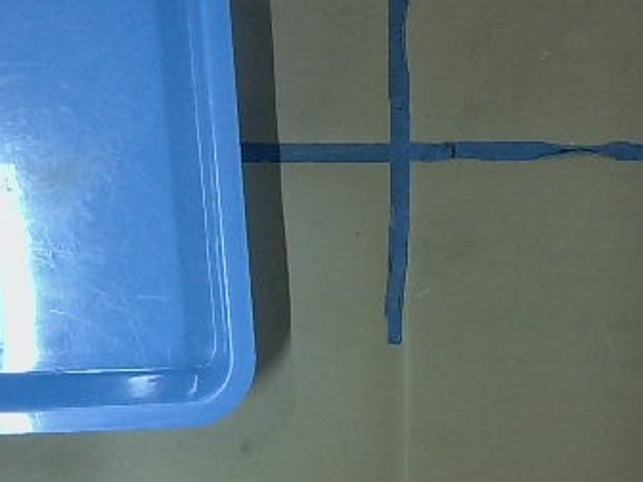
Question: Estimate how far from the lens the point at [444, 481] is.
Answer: 48.4 cm.

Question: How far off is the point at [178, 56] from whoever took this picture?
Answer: 45.6 cm.

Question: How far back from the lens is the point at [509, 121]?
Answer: 45.1 cm.

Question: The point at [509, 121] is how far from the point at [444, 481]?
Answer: 19.8 cm.

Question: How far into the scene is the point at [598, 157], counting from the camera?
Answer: 45.0 cm.

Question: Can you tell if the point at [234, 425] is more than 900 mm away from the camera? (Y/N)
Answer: N.

